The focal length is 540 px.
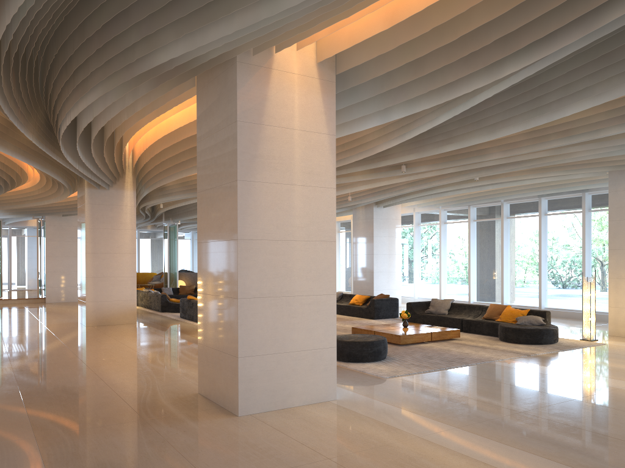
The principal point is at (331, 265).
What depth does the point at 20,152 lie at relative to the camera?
9.71 meters

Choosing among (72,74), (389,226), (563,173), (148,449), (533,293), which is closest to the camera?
(148,449)

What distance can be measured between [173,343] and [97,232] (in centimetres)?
478

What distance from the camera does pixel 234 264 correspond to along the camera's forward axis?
5772 millimetres

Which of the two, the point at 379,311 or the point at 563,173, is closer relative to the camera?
the point at 563,173

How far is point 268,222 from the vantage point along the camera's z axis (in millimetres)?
5900

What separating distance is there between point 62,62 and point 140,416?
3.99 metres

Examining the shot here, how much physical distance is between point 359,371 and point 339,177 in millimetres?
5818

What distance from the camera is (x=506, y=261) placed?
17224mm

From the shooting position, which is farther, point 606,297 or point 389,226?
point 389,226

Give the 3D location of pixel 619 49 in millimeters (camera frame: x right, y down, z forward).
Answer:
(3035, -2271, 5693)

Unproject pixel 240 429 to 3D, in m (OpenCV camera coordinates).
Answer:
(-0.89, 1.61, 5.27)

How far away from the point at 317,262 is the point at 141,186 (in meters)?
9.89

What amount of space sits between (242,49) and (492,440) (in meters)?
4.49

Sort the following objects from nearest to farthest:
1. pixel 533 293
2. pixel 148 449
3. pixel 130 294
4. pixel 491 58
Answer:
pixel 148 449, pixel 491 58, pixel 130 294, pixel 533 293

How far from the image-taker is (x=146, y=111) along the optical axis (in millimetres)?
8103

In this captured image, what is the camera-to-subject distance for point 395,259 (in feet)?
63.4

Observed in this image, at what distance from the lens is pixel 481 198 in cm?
1710

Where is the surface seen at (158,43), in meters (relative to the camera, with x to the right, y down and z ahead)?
(-1.56, -2.01, 4.90)

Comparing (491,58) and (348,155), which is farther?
(348,155)

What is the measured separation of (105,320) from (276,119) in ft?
33.1

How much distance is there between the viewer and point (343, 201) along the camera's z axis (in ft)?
59.7

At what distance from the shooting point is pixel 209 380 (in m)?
6.43
